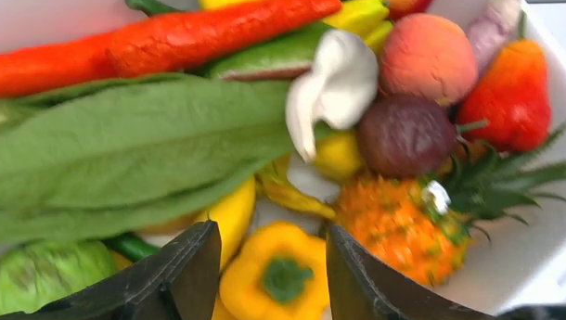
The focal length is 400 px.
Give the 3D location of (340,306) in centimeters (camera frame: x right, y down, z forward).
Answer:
(1.5, 3.9, 10.4)

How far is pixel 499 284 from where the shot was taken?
0.796 feet

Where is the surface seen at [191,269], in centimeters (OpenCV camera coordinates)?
(-2.5, 3.0, 10.9)

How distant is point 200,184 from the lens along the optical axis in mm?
245

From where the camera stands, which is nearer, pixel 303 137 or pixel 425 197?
pixel 303 137

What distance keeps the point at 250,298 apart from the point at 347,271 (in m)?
0.154

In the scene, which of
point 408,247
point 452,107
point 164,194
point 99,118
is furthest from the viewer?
point 452,107

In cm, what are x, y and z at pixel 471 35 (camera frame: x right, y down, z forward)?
(13.6, -9.0, 29.5)

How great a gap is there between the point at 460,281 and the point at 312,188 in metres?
0.132

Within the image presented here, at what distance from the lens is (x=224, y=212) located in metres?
0.257

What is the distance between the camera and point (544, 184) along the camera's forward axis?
0.288m

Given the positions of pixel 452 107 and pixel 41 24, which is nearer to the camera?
pixel 41 24

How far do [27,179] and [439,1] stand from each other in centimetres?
31.7

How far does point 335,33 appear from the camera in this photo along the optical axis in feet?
0.782

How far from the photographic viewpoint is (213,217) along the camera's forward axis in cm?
25.6

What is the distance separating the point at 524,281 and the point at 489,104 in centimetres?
11.4

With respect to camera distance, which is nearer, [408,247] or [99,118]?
[99,118]

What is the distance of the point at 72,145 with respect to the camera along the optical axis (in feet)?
0.691

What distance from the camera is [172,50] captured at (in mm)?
238

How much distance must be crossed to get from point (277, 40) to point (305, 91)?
0.160ft

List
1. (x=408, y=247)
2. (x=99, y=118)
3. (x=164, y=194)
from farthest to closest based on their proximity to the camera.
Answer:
(x=408, y=247) > (x=164, y=194) > (x=99, y=118)

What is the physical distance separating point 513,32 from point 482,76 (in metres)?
0.038

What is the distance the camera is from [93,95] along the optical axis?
0.230 meters
